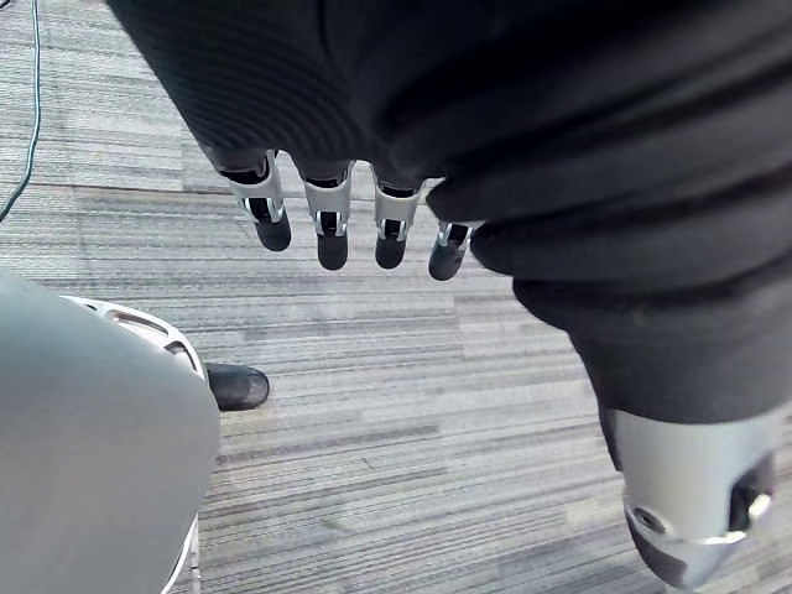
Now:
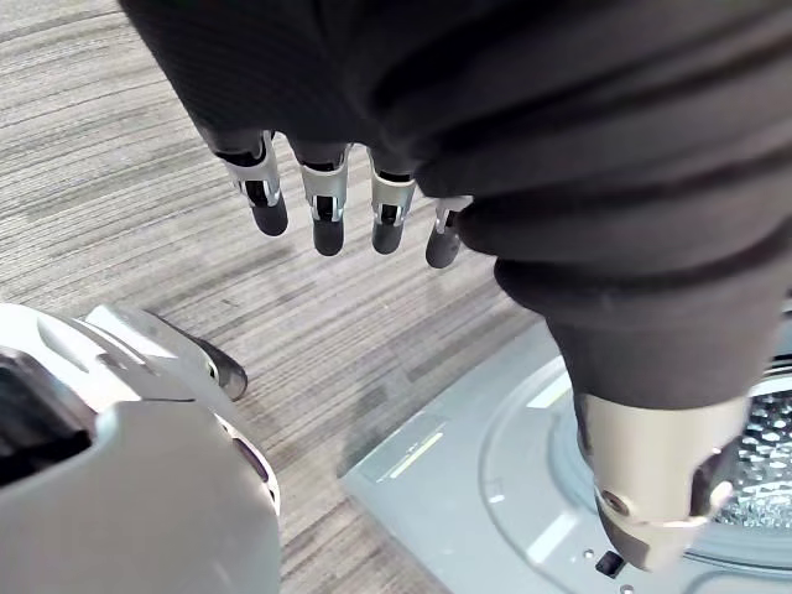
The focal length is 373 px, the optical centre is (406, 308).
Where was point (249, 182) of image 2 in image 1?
on the gripper
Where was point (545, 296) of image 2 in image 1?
on the gripper
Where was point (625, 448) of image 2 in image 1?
on the gripper
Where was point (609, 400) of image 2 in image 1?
on the gripper
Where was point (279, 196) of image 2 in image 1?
moved
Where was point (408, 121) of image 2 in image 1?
on the gripper
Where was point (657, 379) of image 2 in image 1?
on the gripper
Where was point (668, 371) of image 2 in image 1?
on the gripper
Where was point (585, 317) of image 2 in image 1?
on the gripper
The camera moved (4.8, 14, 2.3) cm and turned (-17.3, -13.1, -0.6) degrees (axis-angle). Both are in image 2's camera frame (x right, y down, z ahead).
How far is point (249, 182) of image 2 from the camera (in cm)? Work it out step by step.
Match in image 1: it moves with the camera, so can't triangulate
Depth by eye ~ 14.2 cm
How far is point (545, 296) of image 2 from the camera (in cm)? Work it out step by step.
Match in image 1: it moves with the camera, so can't triangulate
Depth by eye ~ 6.7 cm
